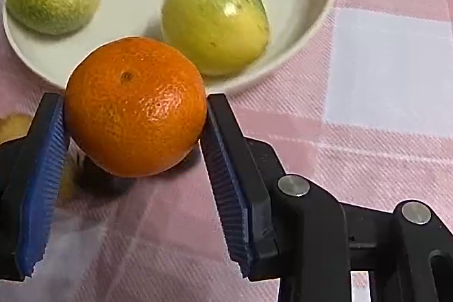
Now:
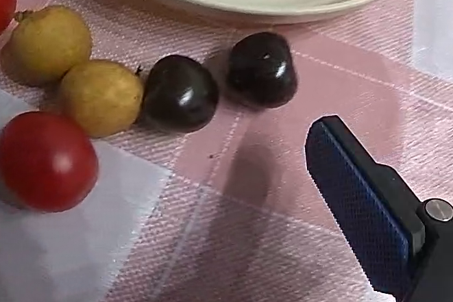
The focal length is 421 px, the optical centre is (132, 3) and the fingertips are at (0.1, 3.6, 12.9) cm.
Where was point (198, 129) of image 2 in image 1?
[124, 195]
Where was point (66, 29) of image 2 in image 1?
[18, 130]
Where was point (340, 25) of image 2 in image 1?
[253, 95]
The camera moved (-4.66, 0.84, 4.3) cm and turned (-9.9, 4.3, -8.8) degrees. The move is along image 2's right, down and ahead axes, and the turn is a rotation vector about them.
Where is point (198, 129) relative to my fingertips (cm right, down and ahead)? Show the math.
In image 1: (124, 195)
Lens distortion: noticeable, but triangulation still works here
Corrected for the turn = (124, 195) rotated by (9.9, -4.3, 8.8) degrees = (71, 108)
Parallax in x = 71 - 198 = -127 px
Pixels from centre = 71 - 132 = -61 px
Depth = (focal length * move right - pixels from centre * move ahead) / parallax = (421 * (-4.66) - (-61) * 4.3) / (-127) = (-1961.86 - (-262.3)) / (-127) = -1699.56 / (-127) = 13.4 cm
Right of the camera: about 2.2 cm
Down from the camera: about 4.2 cm
Offset = (right, down, depth) - fingertips = (2.2, 4.2, 13.4) - (0.1, 3.6, 12.9) = (2.1, 0.6, 0.5) cm
Between the fingers? maybe
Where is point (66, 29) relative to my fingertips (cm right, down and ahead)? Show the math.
In image 1: (18, 130)
Lens distortion: too large to triangulate
Depth by eye: about 13.6 cm
Right of the camera = (x - centre x) * depth / focal length = (66 - 132) * 13.6 / 421 = -2.1 cm
Down from the camera = (y - centre y) * depth / focal length = (29 - 3) * 13.6 / 421 = 0.8 cm
Offset = (right, down, depth) - fingertips = (-2.1, 0.8, 13.6) - (0.1, 3.6, 12.9) = (-2.2, -2.8, 0.7) cm
Between the fingers? no
